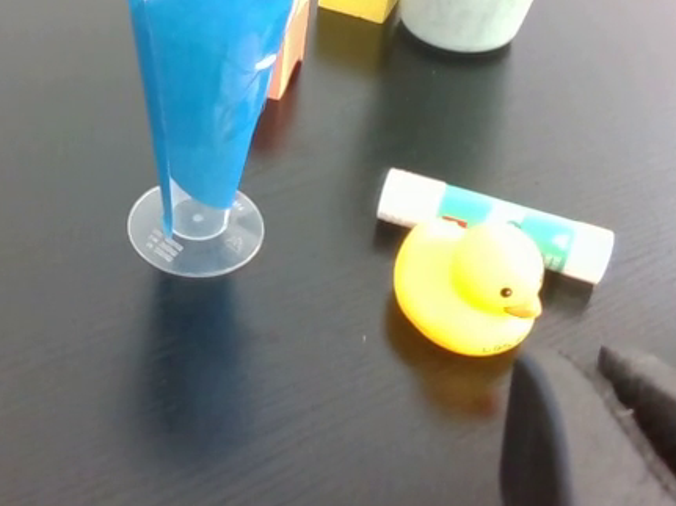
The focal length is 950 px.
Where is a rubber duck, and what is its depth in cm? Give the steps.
Location: (468, 285)
Edges: (396, 284), (539, 292)
Apparent size = √((539 − 396)² + (292 − 284)²) = 143 px
Actual size ≈ 4.9 cm
Distance from the camera = focal length × actual size / apparent size = 950 × 4.9 / 143 = 32.6 cm
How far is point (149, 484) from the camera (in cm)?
28.5
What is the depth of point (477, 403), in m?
0.315
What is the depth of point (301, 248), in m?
0.369
